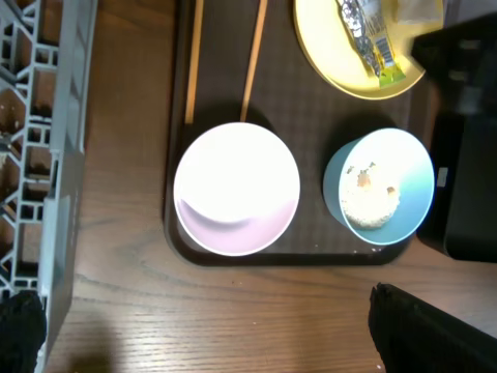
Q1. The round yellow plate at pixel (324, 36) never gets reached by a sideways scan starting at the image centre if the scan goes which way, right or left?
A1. left

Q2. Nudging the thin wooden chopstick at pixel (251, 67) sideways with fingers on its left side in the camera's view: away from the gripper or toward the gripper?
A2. away from the gripper

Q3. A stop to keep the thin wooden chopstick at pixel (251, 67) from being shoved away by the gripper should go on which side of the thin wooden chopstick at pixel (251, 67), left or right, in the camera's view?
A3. right

